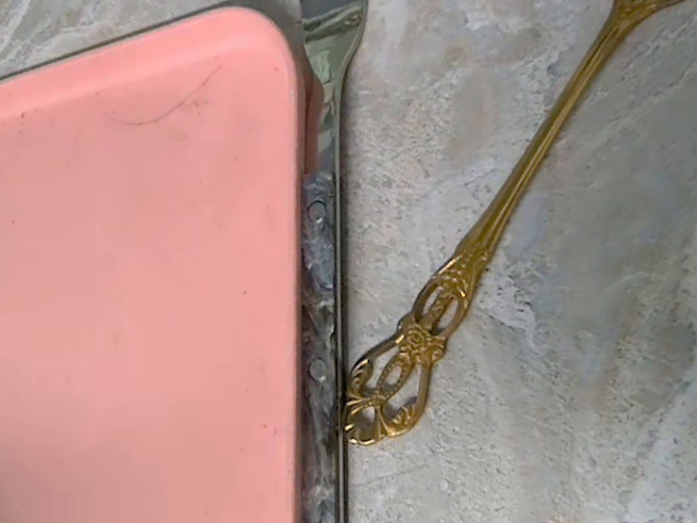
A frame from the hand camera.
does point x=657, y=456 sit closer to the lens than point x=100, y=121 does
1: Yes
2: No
1
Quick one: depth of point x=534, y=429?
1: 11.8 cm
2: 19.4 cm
2
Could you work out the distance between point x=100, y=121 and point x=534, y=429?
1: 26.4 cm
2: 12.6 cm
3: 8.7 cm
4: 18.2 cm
4
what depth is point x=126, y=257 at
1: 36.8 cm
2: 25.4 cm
2
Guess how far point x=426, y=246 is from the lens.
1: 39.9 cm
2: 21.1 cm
2
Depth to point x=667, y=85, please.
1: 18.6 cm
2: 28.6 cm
1
